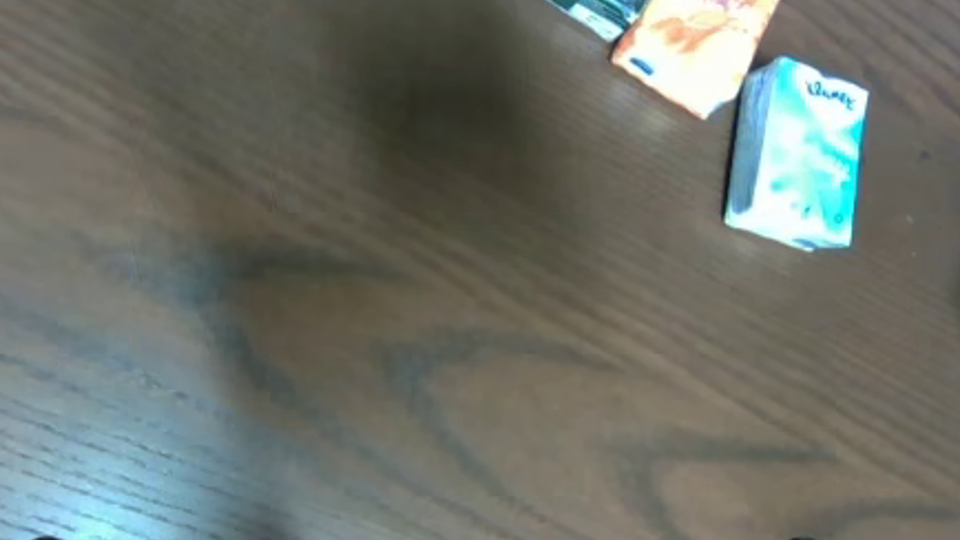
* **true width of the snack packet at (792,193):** 5.4 cm.
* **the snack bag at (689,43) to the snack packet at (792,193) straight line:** 7.8 cm.
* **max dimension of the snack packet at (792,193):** 7.7 cm.
